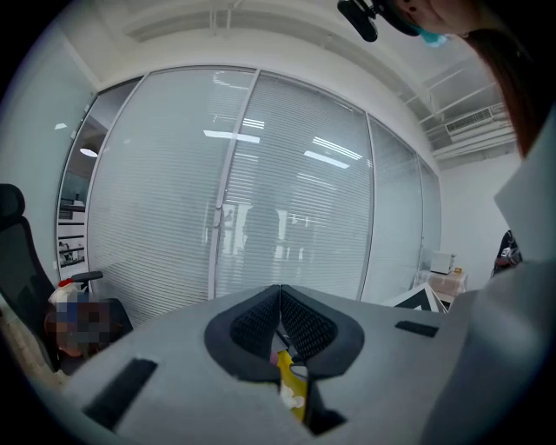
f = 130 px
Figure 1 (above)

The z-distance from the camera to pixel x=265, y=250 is 71.0 centimeters.
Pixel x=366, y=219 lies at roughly 88.4 centimeters from the camera.
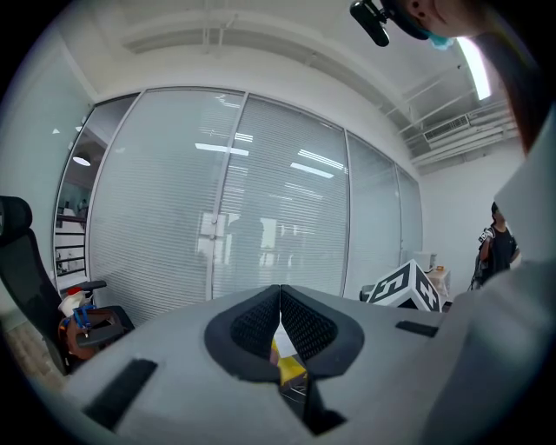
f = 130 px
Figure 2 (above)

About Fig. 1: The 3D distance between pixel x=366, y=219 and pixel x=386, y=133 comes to 106.7 centimeters.
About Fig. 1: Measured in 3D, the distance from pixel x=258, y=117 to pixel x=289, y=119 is 20.7 centimeters.
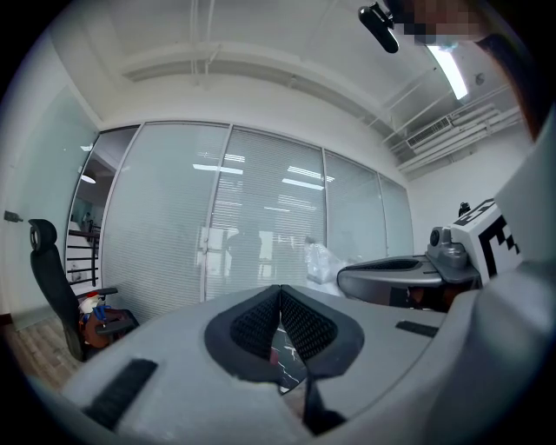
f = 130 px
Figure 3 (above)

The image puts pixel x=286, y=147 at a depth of 130.6 centimeters.
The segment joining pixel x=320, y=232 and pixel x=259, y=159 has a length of 92.2 centimeters.
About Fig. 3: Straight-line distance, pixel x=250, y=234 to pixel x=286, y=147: 100.0 centimeters.
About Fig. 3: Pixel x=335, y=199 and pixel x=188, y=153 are 154.3 centimeters apart.
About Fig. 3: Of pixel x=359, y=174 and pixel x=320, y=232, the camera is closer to pixel x=320, y=232.
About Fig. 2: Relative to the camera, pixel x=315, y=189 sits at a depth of 100.6 centimeters.
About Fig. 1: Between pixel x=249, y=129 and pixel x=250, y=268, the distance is 82.2 centimeters.
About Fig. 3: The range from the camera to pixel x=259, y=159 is 118.7 centimeters.
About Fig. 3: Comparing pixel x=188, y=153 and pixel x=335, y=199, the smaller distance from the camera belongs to pixel x=188, y=153.
